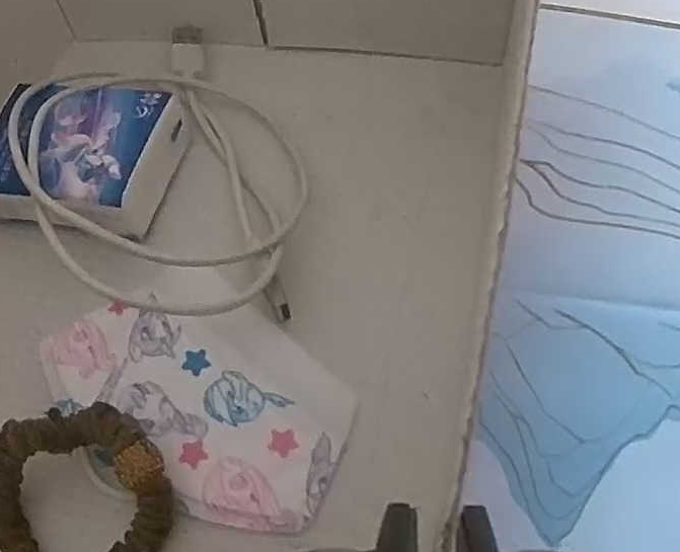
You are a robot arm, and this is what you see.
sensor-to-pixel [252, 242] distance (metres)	0.251
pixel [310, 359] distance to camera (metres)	0.232
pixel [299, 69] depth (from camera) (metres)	0.299
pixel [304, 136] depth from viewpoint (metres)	0.281
